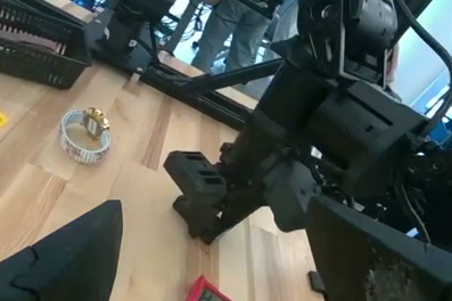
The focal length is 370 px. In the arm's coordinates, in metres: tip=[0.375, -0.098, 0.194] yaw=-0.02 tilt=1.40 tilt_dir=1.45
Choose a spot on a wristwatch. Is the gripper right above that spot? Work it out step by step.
Wristwatch: at (88, 116)
Where the gripper would land: below the picture
Offset right in the picture ≈ -0.054 m
Offset up in the picture ≈ 0.305 m
Picture right, in the arm's axes = (cos(yaw), sin(yaw)) = (cos(-0.02), sin(-0.02)) = (1.000, -0.020)
Picture up, in the arm's axes = (-sin(yaw), cos(yaw)) = (0.020, 1.000)
Move = offset right × picture right + offset up × picture up = -0.054 × (1.000, -0.020) + 0.305 × (0.020, 1.000) = (-0.048, 0.306) m
New position = tip + move = (0.375, -0.098) + (-0.048, 0.306) = (0.327, 0.208) m
Length of the move = √((-0.048)² + 0.306²) = 0.310 m
Lined up (within 0.02 m)? 0.310 ≥ 0.02, so no
